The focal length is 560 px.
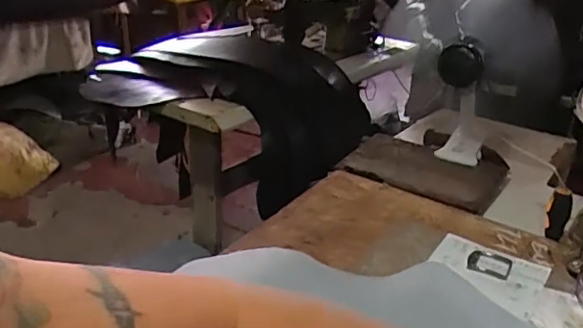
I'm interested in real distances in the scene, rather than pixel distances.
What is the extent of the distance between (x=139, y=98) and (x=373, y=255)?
0.97 m

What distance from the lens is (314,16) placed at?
6.407ft

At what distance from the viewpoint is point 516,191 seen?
1123 mm

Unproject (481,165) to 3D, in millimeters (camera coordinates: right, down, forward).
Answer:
(375, 4, 1072)

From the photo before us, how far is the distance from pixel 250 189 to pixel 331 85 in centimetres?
72.7

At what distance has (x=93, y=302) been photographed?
25.6 centimetres

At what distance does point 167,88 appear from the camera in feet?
5.42

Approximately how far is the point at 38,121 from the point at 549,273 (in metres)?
2.54

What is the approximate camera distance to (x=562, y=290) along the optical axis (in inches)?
28.10

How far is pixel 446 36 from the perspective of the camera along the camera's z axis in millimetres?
956

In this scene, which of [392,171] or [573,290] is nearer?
[573,290]

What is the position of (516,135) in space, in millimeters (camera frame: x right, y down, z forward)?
(557, -72, 1344)

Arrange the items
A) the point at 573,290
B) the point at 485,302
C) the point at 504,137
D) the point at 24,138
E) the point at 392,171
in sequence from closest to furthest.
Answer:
1. the point at 485,302
2. the point at 573,290
3. the point at 392,171
4. the point at 504,137
5. the point at 24,138

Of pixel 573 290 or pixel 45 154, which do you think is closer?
pixel 573 290

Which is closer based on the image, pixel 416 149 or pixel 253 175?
pixel 416 149

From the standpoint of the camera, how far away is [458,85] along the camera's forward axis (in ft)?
3.20

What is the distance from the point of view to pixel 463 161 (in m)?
1.11

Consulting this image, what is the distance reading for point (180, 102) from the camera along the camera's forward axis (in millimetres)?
1509

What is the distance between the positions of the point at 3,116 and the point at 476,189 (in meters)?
2.36

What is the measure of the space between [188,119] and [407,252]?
2.790ft

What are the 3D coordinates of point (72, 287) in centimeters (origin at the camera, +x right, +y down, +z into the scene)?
(-9.8, 5.5, 25.7)

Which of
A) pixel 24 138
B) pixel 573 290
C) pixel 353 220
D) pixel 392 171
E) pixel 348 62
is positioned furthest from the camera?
pixel 24 138

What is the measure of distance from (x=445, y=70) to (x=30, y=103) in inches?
88.39
